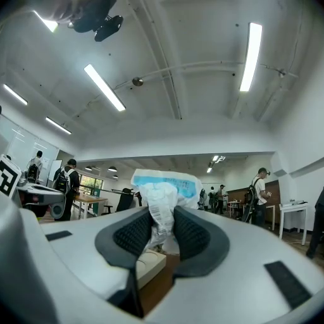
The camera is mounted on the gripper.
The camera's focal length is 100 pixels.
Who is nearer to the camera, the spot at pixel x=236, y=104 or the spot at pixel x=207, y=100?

Weighing the spot at pixel x=236, y=104 against the spot at pixel x=207, y=100 for camera distance, the nearer is the spot at pixel x=236, y=104.

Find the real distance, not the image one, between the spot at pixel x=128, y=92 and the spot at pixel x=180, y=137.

The estimated distance from the spot at pixel x=180, y=137 to the spot at pixel x=128, y=92 is 6.5 feet.

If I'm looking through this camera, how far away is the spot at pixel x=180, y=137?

The camera sees the spot at pixel x=180, y=137 at a depth of 8.7 feet.

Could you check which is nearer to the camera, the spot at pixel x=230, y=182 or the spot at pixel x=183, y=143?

Of the two, the spot at pixel x=230, y=182 and the spot at pixel x=183, y=143, the one nearest the camera is the spot at pixel x=183, y=143.

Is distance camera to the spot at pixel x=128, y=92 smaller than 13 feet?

yes

